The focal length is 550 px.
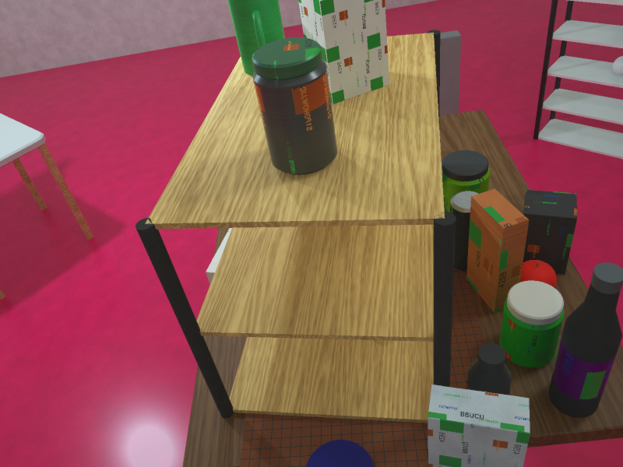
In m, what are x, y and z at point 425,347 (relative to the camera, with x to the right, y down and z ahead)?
(0.167, 0.167, 0.804)

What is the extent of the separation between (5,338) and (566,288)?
5.674 ft

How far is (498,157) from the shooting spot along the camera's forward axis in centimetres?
115.2

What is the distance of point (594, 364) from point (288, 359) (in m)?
0.410

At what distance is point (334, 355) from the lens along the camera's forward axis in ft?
2.678

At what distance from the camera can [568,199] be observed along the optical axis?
2.757 ft

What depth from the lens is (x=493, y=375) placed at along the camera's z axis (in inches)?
24.76

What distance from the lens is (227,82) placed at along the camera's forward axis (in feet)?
2.587

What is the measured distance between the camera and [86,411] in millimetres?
1555

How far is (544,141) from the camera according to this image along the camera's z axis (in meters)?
2.244

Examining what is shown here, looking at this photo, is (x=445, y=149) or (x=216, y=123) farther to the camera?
(x=445, y=149)

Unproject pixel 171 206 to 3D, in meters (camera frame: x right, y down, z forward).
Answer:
(-0.145, -0.028, 0.570)

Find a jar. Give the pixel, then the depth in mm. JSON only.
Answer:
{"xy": [295, 104], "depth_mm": 522}

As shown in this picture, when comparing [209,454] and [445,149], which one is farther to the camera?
[445,149]

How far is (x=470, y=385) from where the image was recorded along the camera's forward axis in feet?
2.146

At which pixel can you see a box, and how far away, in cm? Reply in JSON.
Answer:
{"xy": [550, 227], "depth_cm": 83.2}

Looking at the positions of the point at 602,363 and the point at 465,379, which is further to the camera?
the point at 465,379

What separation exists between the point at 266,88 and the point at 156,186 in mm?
1987

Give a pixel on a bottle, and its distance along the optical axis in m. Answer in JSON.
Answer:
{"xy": [588, 345], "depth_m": 0.613}

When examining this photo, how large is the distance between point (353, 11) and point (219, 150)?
22.3 cm
